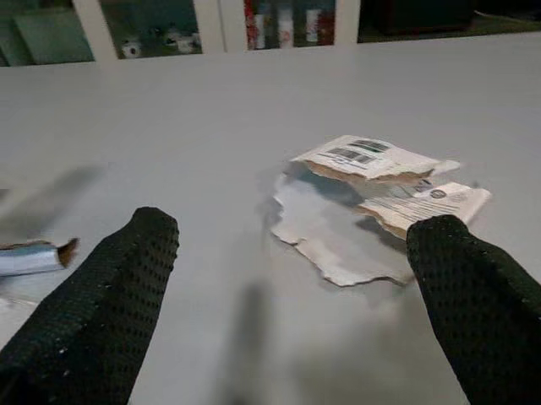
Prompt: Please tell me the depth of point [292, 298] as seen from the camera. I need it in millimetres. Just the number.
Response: 177

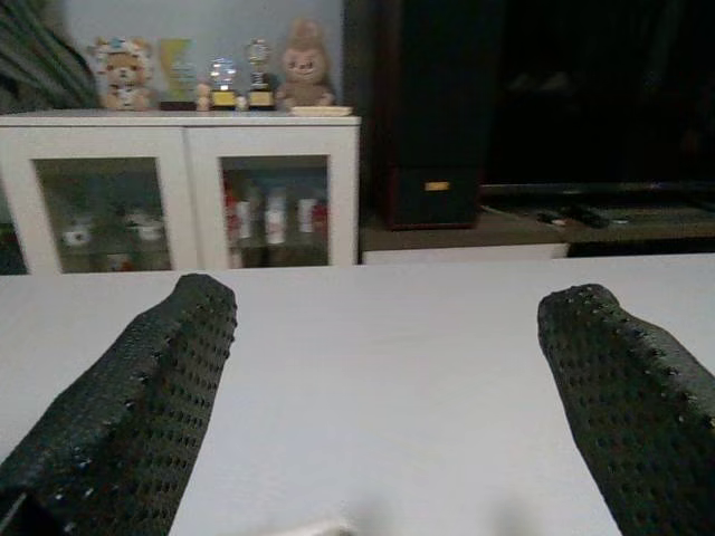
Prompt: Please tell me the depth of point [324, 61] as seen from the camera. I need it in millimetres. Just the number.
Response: 1190

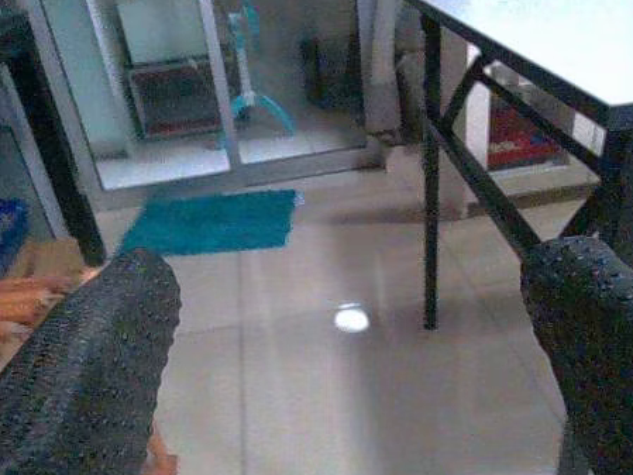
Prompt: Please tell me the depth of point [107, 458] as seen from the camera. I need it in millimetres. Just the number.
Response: 71

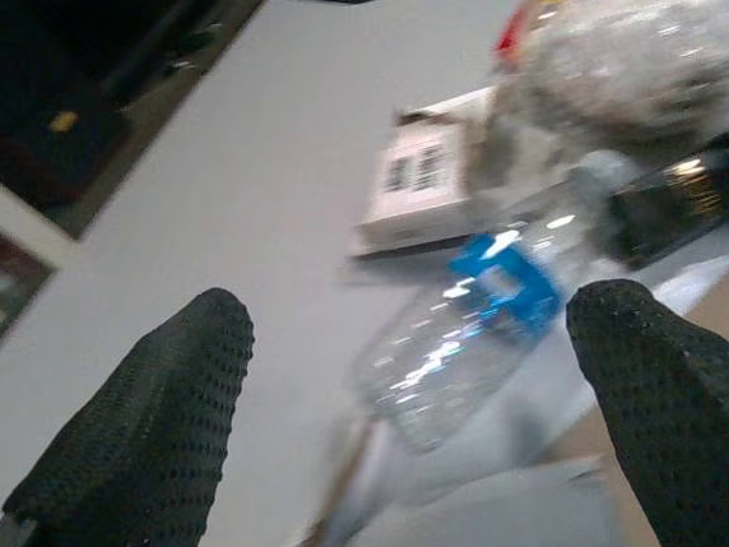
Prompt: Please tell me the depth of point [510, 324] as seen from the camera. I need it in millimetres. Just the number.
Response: 204

